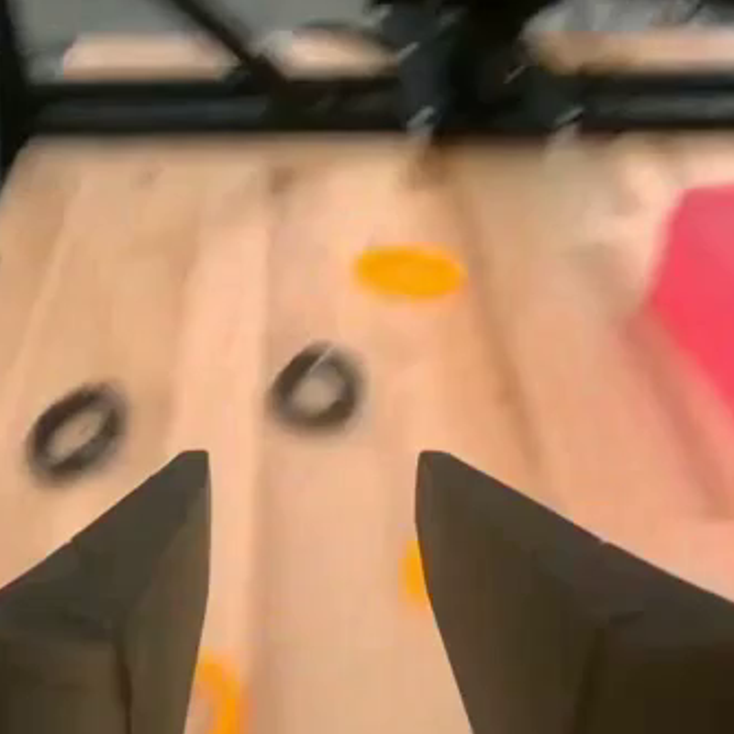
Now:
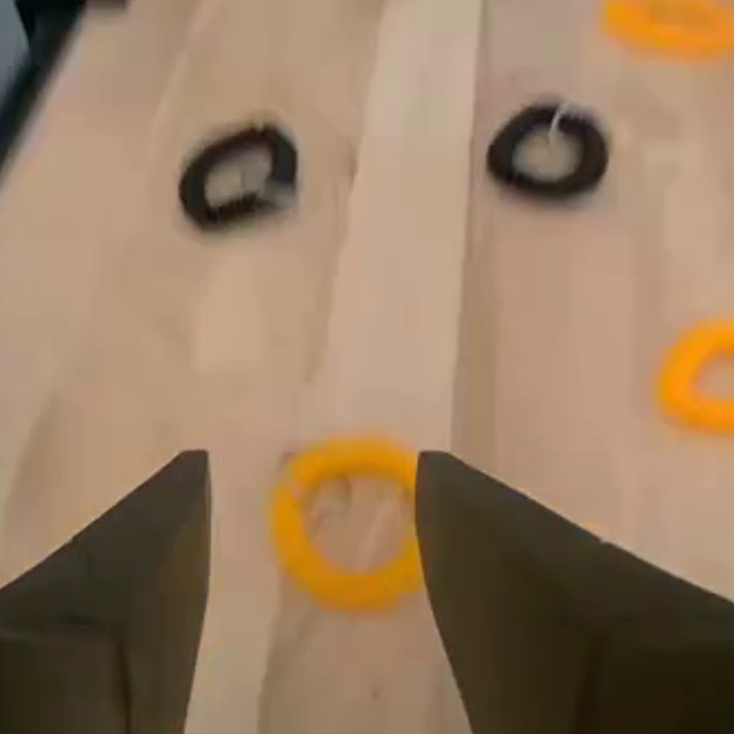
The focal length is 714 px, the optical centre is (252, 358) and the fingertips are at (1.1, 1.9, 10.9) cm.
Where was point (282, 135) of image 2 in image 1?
[114, 393]
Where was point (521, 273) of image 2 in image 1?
[299, 494]
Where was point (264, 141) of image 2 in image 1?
[99, 402]
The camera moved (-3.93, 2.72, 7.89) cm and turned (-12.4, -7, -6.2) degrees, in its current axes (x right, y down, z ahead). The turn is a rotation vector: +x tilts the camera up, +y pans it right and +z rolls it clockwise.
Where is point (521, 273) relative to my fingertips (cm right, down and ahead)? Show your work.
In image 1: (299, 494)
Lens distortion: small
With the camera's turn undone = (299, 494) rotated by (12.4, 7, 6.2) degrees = (380, 348)
Disparity in x = 380 - 521 = -141 px
Pixels from centre = 380 - 252 = 128 px
Depth = (focal length * move right - pixels from centre * move ahead) / disparity = (714 * (-3.93) - 128 * 7.89) / (-141) = (-2806.02 - 1009.92) / (-141) = -3815.94 / (-141) = 27.1 cm
Right of the camera = (x - centre x) * depth / focal length = (521 - 252) * 27.1 / 714 = 10.2 cm
Down from the camera = (y - centre y) * depth / focal length = (273 - 358) * 27.1 / 714 = -3.2 cm
Offset = (right, down, depth) - fingertips = (10.2, -3.2, 27.1) - (1.1, 1.9, 10.9) = (9.1, -5.1, 16.2) cm
Between the fingers? no
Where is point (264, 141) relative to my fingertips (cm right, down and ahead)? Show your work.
In image 1: (99, 402)
Lens distortion: small
With the camera's turn undone = (99, 402) rotated by (12.4, 7, 6.2) degrees = (192, 235)
Disparity in y = 235 - 141 = 94 px
Pixels from centre = 235 - 358 = -123 px
Depth = (focal length * move down - pixels from centre * move ahead) / disparity = (714 * 2.72 - (-123) * 7.89) / 94 = (1942.08 - (-970.47)) / 94 = 2912.55 / 94 = 31.0 cm
Right of the camera = (x - centre x) * depth / focal length = (264 - 252) * 31.0 / 714 = 0.5 cm
Down from the camera = (y - centre y) * depth / focal length = (141 - 358) * 31.0 / 714 = -9.4 cm
Offset = (right, down, depth) - fingertips = (0.5, -9.4, 31.0) - (1.1, 1.9, 10.9) = (-0.6, -11.3, 20.1) cm
Between the fingers? no
